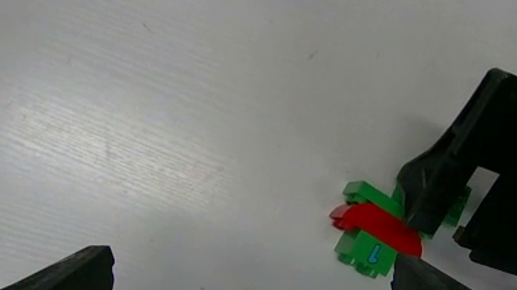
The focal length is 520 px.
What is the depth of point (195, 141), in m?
0.356
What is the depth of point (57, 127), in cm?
34.0
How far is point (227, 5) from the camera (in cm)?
36.2
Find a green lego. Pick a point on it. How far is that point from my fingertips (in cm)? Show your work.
Where the fingertips would meet: at (249, 261), depth ≈ 14.9 cm
Green lego: at (359, 251), depth ≈ 34.5 cm
Ahead = object depth − fingertip depth = 34.5 − 14.9 = 19.6 cm
Right of the fingertips ≈ 6.5 cm
Down from the fingertips ≈ 1.5 cm
Total distance = √(ahead² + right² + down²) = √(19.6² + 6.5² + 1.5²) = 20.7 cm
